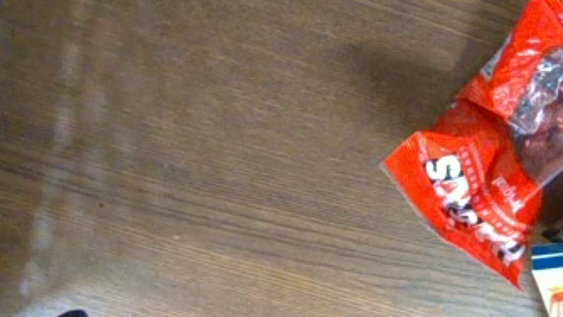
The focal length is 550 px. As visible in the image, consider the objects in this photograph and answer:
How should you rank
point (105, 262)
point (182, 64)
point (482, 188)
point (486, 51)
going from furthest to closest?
point (105, 262)
point (182, 64)
point (486, 51)
point (482, 188)

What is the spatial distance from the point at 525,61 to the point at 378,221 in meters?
0.134

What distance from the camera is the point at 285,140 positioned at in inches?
13.65

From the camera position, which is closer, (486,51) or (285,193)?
(486,51)

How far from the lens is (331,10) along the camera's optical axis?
0.329m

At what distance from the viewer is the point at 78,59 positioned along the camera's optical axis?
357mm

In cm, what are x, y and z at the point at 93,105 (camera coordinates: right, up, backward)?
(-11.4, 3.3, -36.0)

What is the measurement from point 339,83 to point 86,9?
0.159 metres

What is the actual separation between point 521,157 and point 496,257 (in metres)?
0.059

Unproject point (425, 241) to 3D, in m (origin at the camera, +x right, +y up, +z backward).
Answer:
(0.093, -0.054, -0.345)

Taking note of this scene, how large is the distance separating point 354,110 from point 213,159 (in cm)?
9.4

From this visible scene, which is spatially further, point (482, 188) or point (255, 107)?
point (255, 107)

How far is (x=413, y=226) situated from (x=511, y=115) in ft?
0.312

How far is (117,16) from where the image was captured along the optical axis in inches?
13.71

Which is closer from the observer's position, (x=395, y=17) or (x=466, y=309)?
(x=395, y=17)

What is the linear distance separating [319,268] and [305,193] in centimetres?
5.1

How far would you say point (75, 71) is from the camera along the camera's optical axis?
358 millimetres

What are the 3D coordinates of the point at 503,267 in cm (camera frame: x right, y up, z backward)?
(12.7, -6.3, -30.1)

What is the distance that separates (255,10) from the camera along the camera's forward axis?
33.6 centimetres

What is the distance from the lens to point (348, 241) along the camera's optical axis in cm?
35.2

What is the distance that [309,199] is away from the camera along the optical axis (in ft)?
1.152

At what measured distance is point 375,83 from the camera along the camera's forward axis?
1.090 ft

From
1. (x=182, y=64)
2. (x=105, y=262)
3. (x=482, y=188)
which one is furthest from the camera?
(x=105, y=262)
